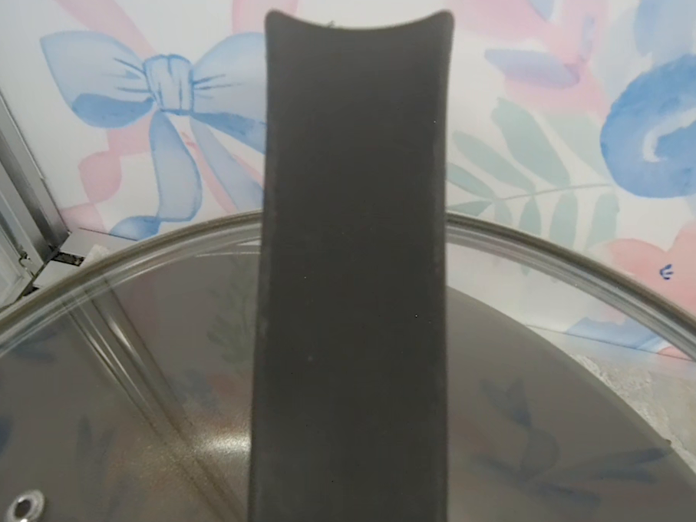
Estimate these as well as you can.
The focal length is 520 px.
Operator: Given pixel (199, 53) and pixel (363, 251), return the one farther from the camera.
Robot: pixel (199, 53)
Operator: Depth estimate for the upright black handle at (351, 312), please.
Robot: about 9.3 cm
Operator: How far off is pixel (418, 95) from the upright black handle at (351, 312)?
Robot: about 4.3 cm
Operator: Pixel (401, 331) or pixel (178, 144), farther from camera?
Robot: pixel (178, 144)
